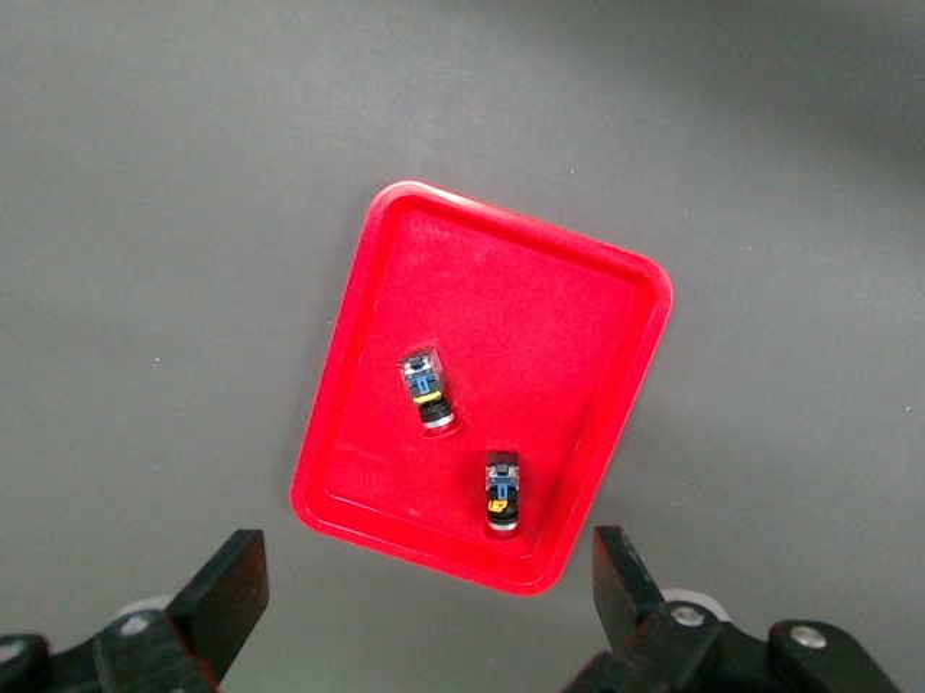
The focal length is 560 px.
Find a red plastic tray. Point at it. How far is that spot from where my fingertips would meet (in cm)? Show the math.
Where the fingertips would meet: at (431, 564), depth ≈ 16.4 cm
Red plastic tray: at (541, 316), depth ≈ 50.0 cm
Forward = object depth − fingertip depth = 50.0 − 16.4 = 33.6 cm
Right of the fingertips ≈ 7.6 cm
Down from the fingertips ≈ -9.4 cm
Distance = √(forward² + right² + down²) = √(33.6² + 7.6² + (-9.4)²) = 35.7 cm
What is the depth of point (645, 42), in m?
0.452
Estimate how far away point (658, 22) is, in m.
0.448
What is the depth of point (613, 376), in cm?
50.2
